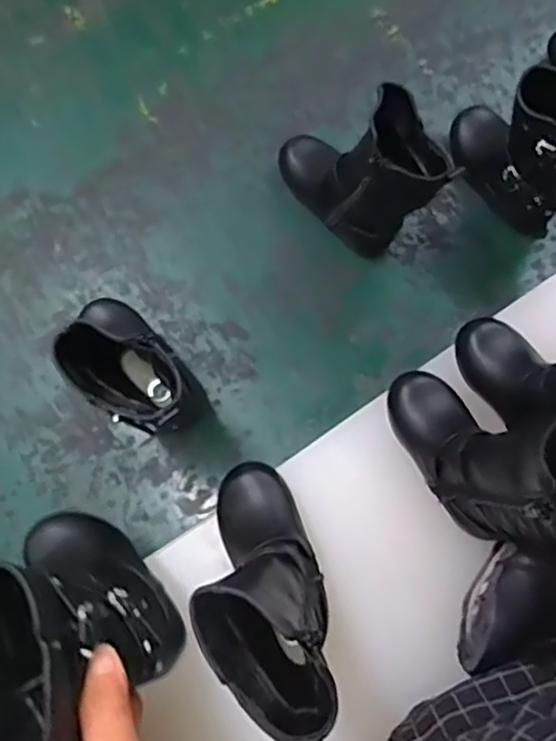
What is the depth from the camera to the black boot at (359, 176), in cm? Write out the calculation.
Edges: (294, 196), (420, 118)
Actual size parallel to the image plane ≈ 12.6 cm
Size in pixels = √((420 − 294)² + (196 − 118)²) = 148 px
Focal length ≈ 660 px
Depth = focal length × actual size ÷ size in pixels = 660 × 12.6 ÷ 148 = 56.2 cm
